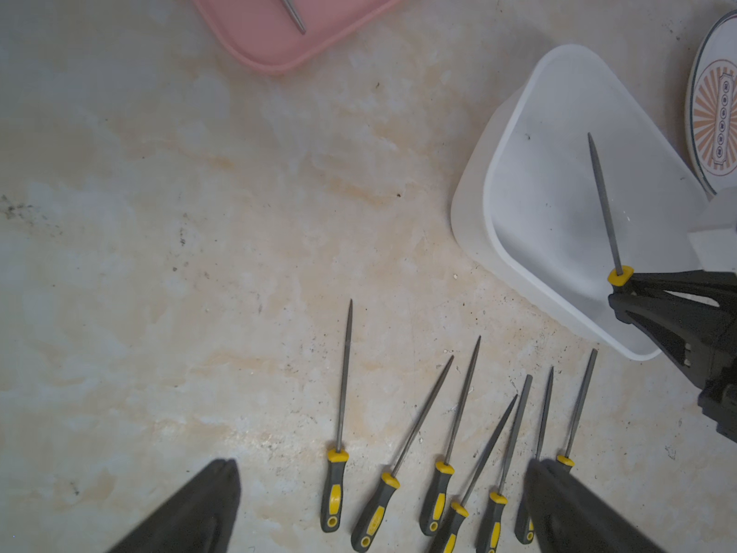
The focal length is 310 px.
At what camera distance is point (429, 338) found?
272mm

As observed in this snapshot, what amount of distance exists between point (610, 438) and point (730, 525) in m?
0.33

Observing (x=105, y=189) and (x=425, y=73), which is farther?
(x=425, y=73)

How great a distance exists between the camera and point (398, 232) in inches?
10.18

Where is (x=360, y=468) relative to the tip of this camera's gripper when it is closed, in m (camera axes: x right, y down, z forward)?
(-0.007, 0.099, 0.163)

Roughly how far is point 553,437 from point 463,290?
0.19 meters

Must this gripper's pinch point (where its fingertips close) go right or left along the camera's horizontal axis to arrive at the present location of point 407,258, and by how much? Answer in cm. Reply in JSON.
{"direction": "right", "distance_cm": 3.3}

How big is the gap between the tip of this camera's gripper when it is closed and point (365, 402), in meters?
0.17

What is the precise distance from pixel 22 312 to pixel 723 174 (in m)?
0.68

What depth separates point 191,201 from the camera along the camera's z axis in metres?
0.21

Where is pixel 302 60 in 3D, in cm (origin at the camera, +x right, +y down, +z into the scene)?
(-4.5, -14.1, 22.1)

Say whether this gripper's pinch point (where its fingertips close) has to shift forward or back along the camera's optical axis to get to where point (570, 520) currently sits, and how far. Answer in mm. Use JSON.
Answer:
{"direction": "back", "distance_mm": 28}

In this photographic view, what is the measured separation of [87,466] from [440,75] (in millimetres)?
371

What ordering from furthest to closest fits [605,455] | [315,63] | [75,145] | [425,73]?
[605,455]
[425,73]
[315,63]
[75,145]

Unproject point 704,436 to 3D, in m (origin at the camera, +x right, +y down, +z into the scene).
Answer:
(0.459, 0.203, 0.410)

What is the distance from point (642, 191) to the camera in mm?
283

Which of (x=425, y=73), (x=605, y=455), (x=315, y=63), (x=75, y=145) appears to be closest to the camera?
(x=75, y=145)

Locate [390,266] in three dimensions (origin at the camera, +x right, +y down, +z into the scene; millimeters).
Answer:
(19, -7, 258)

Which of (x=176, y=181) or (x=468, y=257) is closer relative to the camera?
(x=176, y=181)

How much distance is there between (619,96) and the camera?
0.779 ft

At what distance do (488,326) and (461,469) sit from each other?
0.13 m

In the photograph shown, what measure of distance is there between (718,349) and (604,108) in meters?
0.18

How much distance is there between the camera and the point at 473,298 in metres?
0.28

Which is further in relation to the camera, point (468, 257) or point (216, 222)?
point (468, 257)

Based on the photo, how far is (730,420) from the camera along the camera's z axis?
0.17 m

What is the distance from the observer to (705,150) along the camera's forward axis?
36.4 centimetres

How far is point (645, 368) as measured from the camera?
1.194 ft
